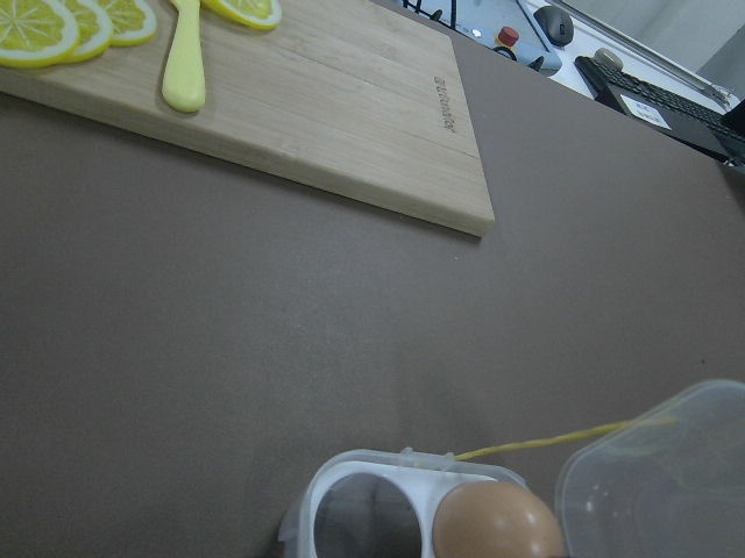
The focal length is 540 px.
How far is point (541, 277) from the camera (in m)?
0.370
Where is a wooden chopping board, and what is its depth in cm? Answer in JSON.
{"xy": [342, 101], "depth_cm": 36.1}
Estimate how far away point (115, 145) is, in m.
0.278
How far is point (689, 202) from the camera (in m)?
0.559
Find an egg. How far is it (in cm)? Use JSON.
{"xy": [490, 517], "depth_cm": 18.4}
